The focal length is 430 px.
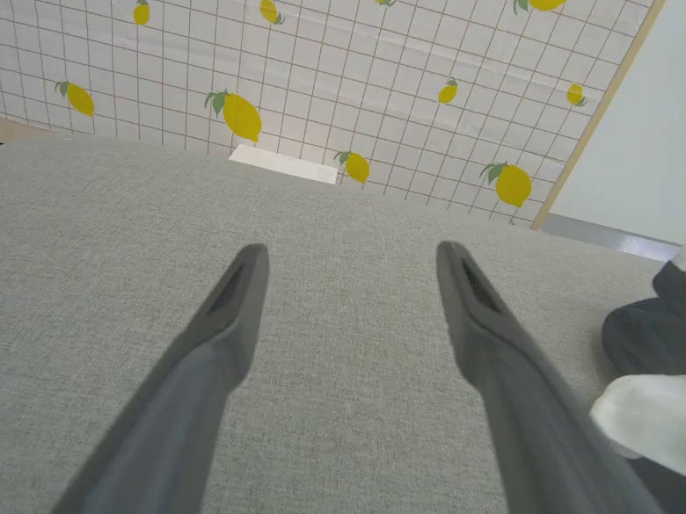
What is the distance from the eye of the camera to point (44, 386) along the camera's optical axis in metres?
0.19

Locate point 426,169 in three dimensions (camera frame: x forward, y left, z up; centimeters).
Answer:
(91.9, -17.7, 19.0)

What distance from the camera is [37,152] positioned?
0.35 m

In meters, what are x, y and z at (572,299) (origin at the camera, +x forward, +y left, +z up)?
(0.340, -0.178, -0.032)

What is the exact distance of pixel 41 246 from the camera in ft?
0.85

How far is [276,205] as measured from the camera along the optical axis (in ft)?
1.16

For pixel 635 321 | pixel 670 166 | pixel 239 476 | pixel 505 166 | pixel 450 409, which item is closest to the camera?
pixel 239 476

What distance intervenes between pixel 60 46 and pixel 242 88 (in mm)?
370

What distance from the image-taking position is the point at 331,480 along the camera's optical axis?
187 mm

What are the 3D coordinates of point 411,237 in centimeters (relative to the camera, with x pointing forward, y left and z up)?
(36.1, -5.6, 1.7)

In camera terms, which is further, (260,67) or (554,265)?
(260,67)

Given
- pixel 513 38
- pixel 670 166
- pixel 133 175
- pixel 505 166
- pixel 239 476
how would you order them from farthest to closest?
pixel 670 166, pixel 505 166, pixel 513 38, pixel 133 175, pixel 239 476

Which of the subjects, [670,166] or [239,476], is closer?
[239,476]

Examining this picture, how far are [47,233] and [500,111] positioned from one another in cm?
80.1

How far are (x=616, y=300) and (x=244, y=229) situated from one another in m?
0.30

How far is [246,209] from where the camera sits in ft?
1.11

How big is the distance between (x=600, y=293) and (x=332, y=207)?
232 millimetres

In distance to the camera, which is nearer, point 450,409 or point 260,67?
point 450,409

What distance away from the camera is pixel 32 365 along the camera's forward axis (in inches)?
7.78

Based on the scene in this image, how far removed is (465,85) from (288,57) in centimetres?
34.2

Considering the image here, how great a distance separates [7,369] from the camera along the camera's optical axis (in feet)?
0.64

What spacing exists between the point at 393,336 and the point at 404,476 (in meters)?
0.08

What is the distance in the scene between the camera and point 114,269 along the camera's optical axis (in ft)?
0.84
